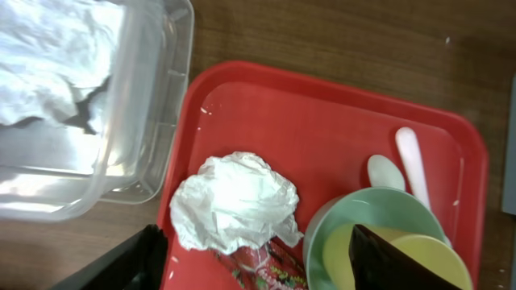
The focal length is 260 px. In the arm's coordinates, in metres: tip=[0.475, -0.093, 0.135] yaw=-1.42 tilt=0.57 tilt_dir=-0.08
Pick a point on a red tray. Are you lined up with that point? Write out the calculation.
Red tray: pixel (312, 123)
Going straight down, the gripper lands at: (235, 200)
Error right in the picture ≈ 0.073 m
Error up in the picture ≈ 0.070 m
Picture right, in the arm's axes = (cos(yaw), sin(yaw)) = (cos(-1.42), sin(-1.42)) = (0.150, -0.989)
Picture up, in the arm's axes = (-sin(yaw), cos(yaw)) = (0.989, 0.150)
Move = error right · picture right + error up · picture up = 0.073 · (0.150, -0.989) + 0.070 · (0.989, 0.150) = (0.080, -0.062) m
Goal = tip + move = (0.475, -0.093) + (0.080, -0.062) = (0.555, -0.155) m
Distance to move = √(0.080² + (-0.062)²) = 0.101 m
Lined up (within 0.02 m)? 0.101 ≥ 0.02, so no
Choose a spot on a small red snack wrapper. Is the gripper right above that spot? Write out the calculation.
Small red snack wrapper: pixel (264, 269)
Going straight down, the gripper lands at: (235, 200)
Error right in the picture ≈ 0.026 m
Error up in the picture ≈ -0.062 m
Picture right, in the arm's axes = (cos(yaw), sin(yaw)) = (cos(-1.42), sin(-1.42)) = (0.150, -0.989)
Picture up, in the arm's axes = (-sin(yaw), cos(yaw)) = (0.989, 0.150)
Move = error right · picture right + error up · picture up = 0.026 · (0.150, -0.989) + (-0.062) · (0.989, 0.150) = (-0.057, -0.035) m
Goal = tip + move = (0.475, -0.093) + (-0.057, -0.035) = (0.418, -0.128) m
Distance to move = √((-0.057)² + (-0.035)²) = 0.067 m
Lined up (within 0.02 m)? 0.067 ≥ 0.02, so no
